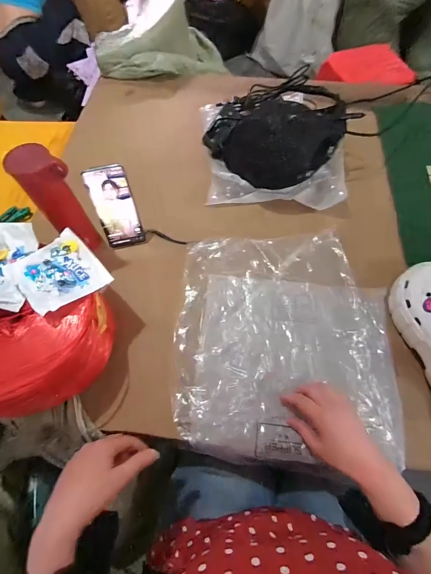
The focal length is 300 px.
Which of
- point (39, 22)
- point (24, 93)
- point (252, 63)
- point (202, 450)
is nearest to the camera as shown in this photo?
point (202, 450)

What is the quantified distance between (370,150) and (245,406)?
0.717m

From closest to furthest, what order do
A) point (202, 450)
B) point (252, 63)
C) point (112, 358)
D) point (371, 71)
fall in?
point (202, 450)
point (112, 358)
point (371, 71)
point (252, 63)

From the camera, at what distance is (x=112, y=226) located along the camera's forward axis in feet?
1.960

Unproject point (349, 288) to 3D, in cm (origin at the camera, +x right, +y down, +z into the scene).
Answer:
(25.7, 0.3, 57.3)

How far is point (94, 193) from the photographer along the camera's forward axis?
55.3 cm

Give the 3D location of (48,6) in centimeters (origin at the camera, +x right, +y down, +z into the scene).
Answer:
(-94.2, -158.6, 168.7)

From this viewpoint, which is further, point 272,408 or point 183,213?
point 183,213

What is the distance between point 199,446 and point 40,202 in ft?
1.560

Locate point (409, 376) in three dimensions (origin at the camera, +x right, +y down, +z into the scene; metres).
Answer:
(0.336, 0.155, 0.518)

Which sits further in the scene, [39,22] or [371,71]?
[39,22]

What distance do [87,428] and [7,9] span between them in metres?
2.230

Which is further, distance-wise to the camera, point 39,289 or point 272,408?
point 272,408

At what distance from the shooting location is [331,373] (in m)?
0.505

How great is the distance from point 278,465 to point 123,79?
109.4 centimetres

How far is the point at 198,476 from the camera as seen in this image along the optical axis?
574 millimetres

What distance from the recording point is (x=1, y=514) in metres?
0.646

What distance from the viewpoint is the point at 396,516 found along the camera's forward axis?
36.8 centimetres

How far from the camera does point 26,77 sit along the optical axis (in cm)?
179.4

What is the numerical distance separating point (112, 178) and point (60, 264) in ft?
0.616

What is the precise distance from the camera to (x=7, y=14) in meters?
1.611

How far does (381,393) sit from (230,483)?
0.334 meters

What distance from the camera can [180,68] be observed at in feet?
2.969
